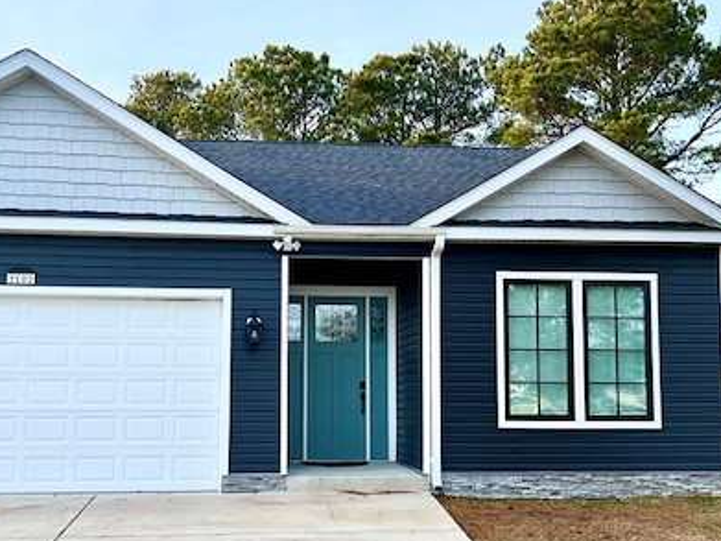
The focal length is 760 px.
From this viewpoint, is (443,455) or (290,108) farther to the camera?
(290,108)

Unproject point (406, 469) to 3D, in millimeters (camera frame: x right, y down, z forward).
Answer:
(523, 2278, 8657)

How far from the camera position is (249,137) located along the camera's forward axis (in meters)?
23.3

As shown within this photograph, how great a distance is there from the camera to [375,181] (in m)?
9.97

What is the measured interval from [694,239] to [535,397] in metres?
2.46

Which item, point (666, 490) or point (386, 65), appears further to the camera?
point (386, 65)

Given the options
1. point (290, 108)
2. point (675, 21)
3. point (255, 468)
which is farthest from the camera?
point (290, 108)

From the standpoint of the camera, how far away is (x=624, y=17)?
1885cm

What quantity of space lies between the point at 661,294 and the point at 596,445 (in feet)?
6.02

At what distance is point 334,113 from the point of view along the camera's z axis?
23626 mm

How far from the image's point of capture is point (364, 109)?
76.9ft

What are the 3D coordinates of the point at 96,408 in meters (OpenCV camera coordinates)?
(-2.76, 1.44, 7.73)

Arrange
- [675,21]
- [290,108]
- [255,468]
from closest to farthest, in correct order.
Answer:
[255,468]
[675,21]
[290,108]

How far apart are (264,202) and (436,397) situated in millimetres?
2771

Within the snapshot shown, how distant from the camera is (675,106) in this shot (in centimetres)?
1871

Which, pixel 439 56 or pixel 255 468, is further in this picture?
pixel 439 56

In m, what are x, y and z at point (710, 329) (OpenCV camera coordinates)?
(3.88, 0.67, 8.76)

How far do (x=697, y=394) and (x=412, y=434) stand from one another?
316cm

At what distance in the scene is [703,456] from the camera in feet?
28.0

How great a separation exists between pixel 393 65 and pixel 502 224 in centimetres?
1663

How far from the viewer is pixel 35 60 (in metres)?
7.87

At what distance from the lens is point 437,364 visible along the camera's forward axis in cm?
822

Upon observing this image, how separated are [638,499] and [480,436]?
1.77m
